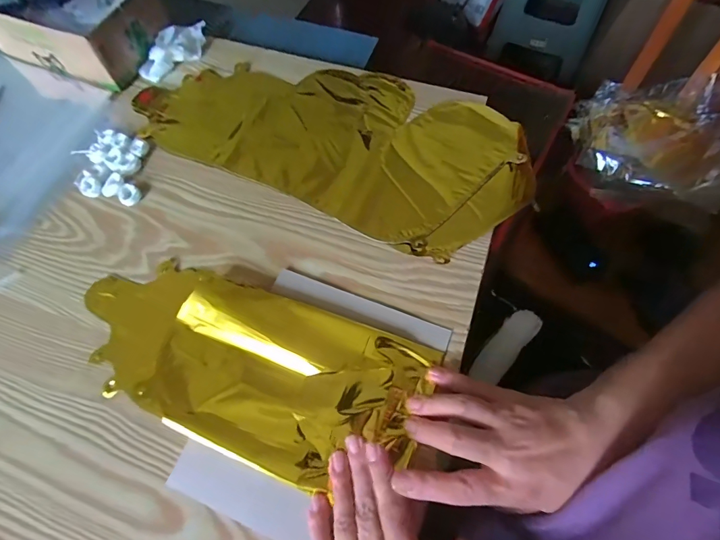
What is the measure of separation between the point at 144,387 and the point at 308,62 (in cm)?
42.3

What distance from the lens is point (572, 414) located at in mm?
272

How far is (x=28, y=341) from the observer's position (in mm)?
346

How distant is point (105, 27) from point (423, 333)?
19.26 inches

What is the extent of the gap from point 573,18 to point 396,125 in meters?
1.714

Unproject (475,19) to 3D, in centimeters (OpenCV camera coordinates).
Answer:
(54.3, -118.1, 182.4)

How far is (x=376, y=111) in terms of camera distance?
45.5 centimetres

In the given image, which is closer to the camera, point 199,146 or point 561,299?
point 199,146

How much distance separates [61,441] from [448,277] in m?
0.351

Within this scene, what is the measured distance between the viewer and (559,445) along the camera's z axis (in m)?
0.259

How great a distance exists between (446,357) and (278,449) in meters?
0.153

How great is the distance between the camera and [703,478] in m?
0.178

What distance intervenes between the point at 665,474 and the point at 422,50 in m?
0.920

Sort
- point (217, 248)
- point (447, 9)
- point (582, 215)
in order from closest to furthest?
1. point (217, 248)
2. point (582, 215)
3. point (447, 9)

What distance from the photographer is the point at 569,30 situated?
5.561ft

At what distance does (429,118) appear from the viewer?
450mm

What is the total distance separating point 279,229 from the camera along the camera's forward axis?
39.1 centimetres

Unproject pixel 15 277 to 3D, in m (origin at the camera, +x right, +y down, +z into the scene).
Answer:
(-0.333, 0.008, 0.374)

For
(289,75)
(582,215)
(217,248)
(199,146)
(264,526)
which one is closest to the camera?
(264,526)

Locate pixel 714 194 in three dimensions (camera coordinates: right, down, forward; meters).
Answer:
(0.614, -0.131, 0.670)

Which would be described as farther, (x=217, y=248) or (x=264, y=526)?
(x=217, y=248)

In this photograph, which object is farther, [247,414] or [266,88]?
[266,88]

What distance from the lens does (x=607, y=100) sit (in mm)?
782
